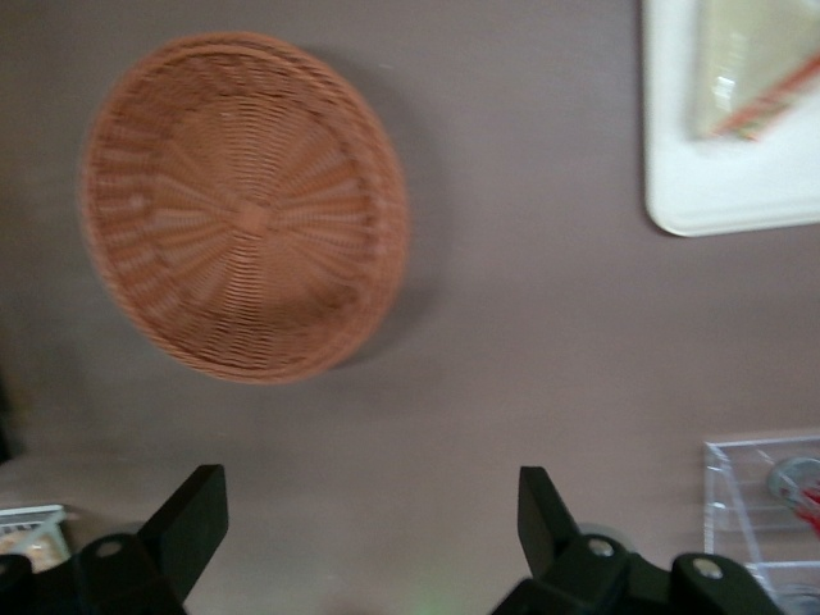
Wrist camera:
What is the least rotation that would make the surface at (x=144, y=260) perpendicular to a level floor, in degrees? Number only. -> 40
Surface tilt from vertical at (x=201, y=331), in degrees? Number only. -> 34
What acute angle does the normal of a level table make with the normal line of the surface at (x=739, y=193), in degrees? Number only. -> 1
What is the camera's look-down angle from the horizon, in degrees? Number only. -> 73
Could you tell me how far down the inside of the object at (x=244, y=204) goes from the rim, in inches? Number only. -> 1.8
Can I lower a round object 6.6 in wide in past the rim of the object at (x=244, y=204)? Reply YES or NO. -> YES
